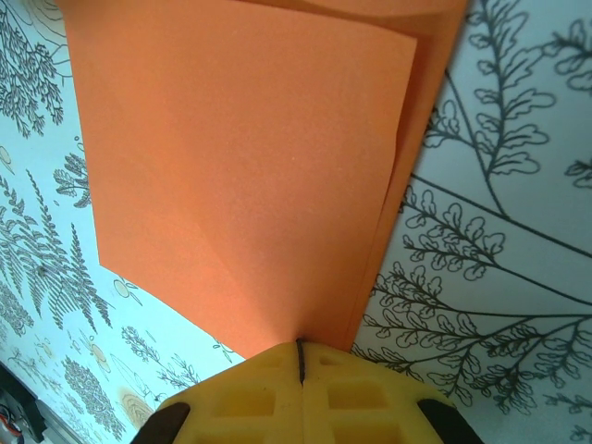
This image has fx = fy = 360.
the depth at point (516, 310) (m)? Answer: It's roughly 0.06 m from the lens.
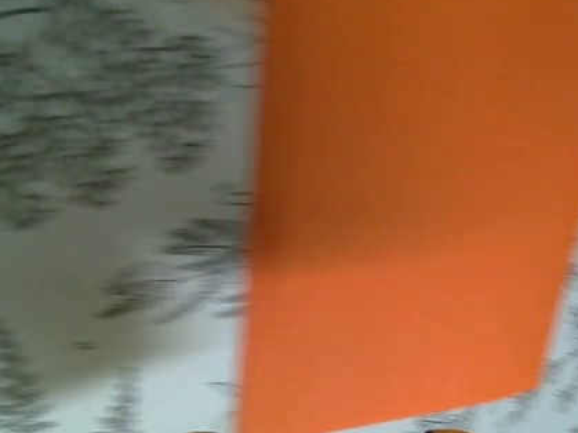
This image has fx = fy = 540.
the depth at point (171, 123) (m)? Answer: It's roughly 0.09 m from the lens.
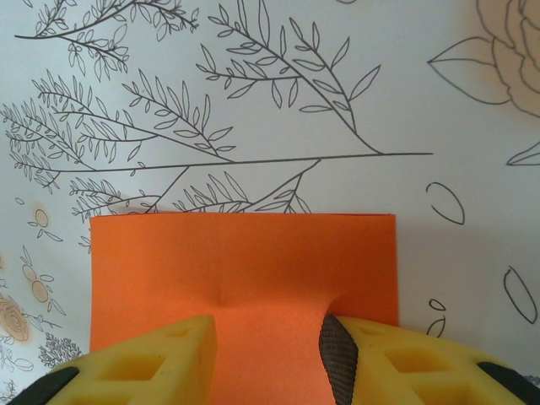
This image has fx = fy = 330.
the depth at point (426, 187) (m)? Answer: It's roughly 0.07 m from the lens.
